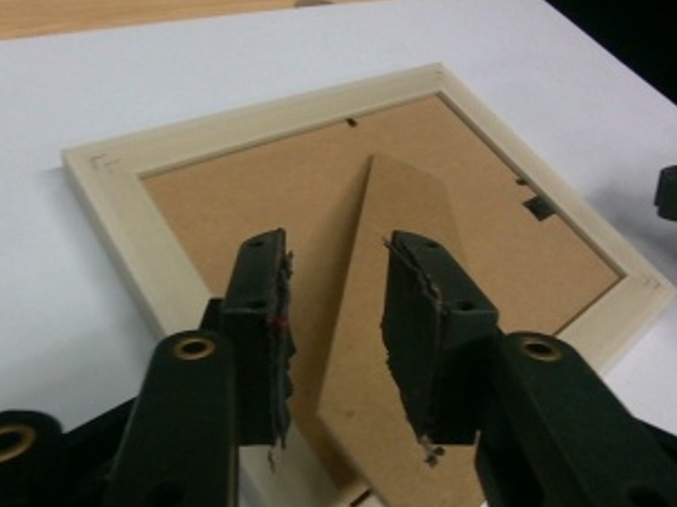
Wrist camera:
Q1. I need the actual distance from point column 97, row 438 to point column 541, row 255, not the on-screen one. Answer in centimetres. Return JSON.
A1. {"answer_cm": 24.8}

Q2. Give me the direct distance from point column 604, row 211 to point column 121, row 106. Answer in centimetres. Return JSON.
A2. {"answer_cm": 31.1}

Q3. How far is point column 97, row 438 from where the picture was taken? Answer in centimetres. Return JSON.
A3. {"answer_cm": 6.0}

Q4. Would point column 144, row 157 be more than 9 cm from the camera in this shot? Return JSON.
A4. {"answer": true}

Q5. Give the depth of point column 604, row 211 relative to the camera. Answer in centimetres. Return JSON.
A5. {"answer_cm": 34.2}

Q6. Which is nearer to the camera, would you say: point column 260, row 164 or point column 10, row 197? Return JSON.
A6. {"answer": "point column 10, row 197"}

Q7. Camera distance of point column 541, row 255? Answer in centimetres. Return JSON.
A7. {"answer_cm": 26.6}

Q8. I'd like the distance from the camera to point column 121, row 106. Answer in centimetres. Return JSON.
A8. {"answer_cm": 24.5}

